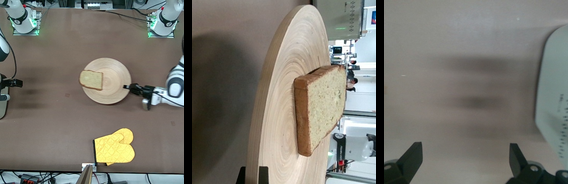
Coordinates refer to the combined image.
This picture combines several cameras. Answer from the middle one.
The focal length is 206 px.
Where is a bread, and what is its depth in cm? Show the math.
Position in the image: (321, 107)
Endpoints: (318, 67), (323, 139)
Apparent span = sqrt((323 - 318)^2 + (139 - 67)^2) = 72 px
Actual span ≈ 10.6 cm
Distance from the camera = focal length * actual span / apparent span = 206 * 10.6 / 72 = 30.3 cm
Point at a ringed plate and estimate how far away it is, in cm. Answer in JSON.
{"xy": [279, 109], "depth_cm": 21.2}
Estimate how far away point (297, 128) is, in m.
0.271
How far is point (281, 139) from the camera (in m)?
0.223
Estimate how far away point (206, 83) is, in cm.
22.5
